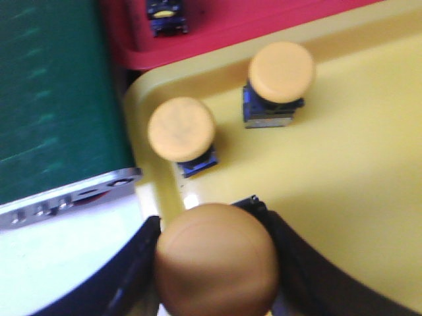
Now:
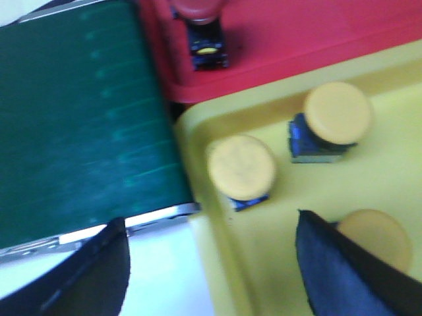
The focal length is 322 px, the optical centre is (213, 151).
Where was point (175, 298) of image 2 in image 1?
hidden
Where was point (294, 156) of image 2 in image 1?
[245, 120]
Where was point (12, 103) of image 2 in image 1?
out of view
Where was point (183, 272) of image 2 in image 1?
hidden
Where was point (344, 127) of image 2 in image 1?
[281, 85]
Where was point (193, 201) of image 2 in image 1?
[134, 166]
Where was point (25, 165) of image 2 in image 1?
out of view
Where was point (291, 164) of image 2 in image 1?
[244, 129]
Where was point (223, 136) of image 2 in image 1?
hidden
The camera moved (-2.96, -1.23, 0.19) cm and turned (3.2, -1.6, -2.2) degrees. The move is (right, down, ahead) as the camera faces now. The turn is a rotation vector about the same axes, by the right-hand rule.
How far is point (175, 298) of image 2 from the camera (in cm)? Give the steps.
Match in image 1: hidden, so can't triangulate
Depth ≈ 24.0 cm
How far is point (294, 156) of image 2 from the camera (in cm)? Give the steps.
Match in image 1: (245, 120)
Lens distortion: small
Without the rotation = (245, 120) rotated by (-3.2, 1.6, 2.2) degrees = (255, 139)
Parallax in x = 255 - 294 = -39 px
Pixels from centre = 255 - 213 = 42 px
Depth = (focal length * move right - pixels from centre * move ahead) / parallax = (322 * (-2.96) - 42 * 0.19) / (-39) = (-953.12 - 7.98) / (-39) = -961.1 / (-39) = 24.6 cm
